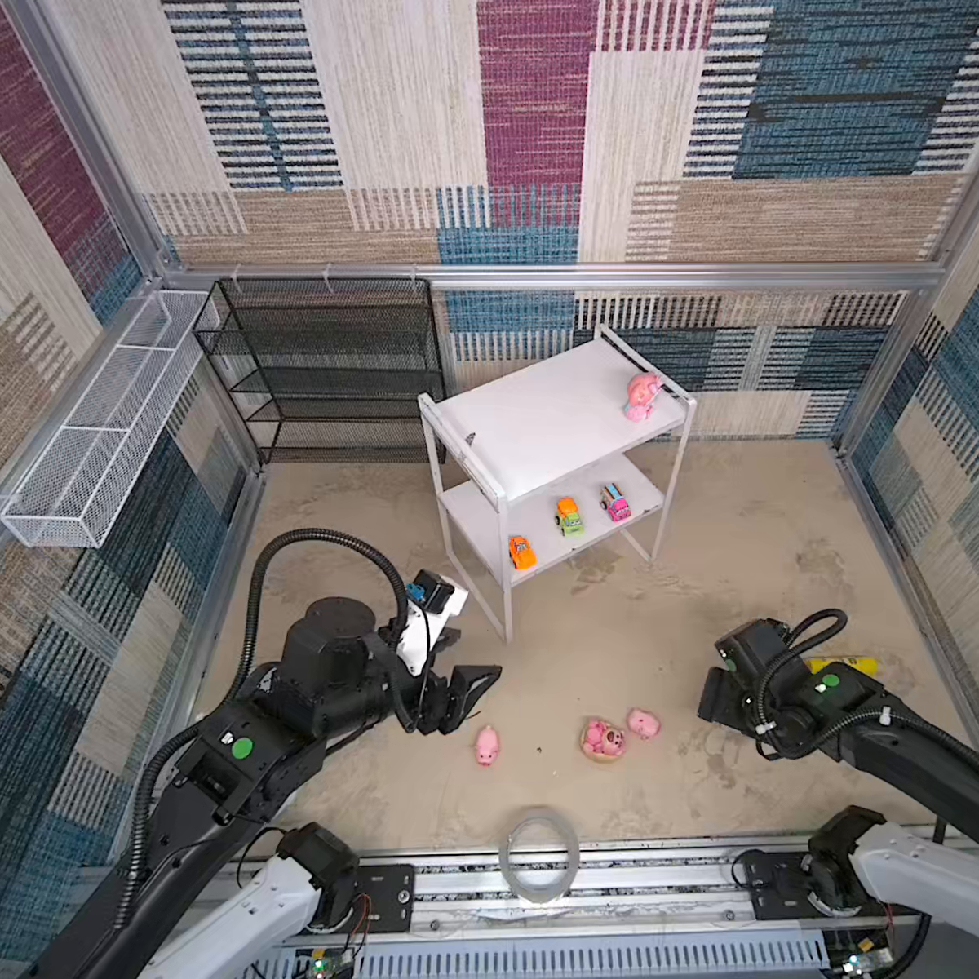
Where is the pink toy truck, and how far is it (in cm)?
(618, 510), 89.8 cm
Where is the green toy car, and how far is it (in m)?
(568, 516), 0.882 m
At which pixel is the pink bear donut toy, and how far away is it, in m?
(602, 742), 0.837 m
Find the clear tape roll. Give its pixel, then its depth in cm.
(562, 825), 77.5 cm
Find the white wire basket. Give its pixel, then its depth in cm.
(72, 493), 71.8 cm
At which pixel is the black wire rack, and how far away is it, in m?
(316, 368), 1.120 m
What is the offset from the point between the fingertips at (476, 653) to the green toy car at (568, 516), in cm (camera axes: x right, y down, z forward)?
11.3, -14.6, 20.6
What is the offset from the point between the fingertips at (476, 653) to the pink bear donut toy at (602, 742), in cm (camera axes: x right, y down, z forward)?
15.7, 15.8, 16.1
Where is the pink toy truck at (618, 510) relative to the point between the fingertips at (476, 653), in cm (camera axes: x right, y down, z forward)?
18.8, -15.5, 22.2
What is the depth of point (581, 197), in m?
0.890
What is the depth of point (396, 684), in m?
0.571
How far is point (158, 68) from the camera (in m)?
0.753
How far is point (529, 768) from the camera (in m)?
0.854
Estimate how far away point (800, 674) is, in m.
0.652
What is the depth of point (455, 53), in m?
0.742
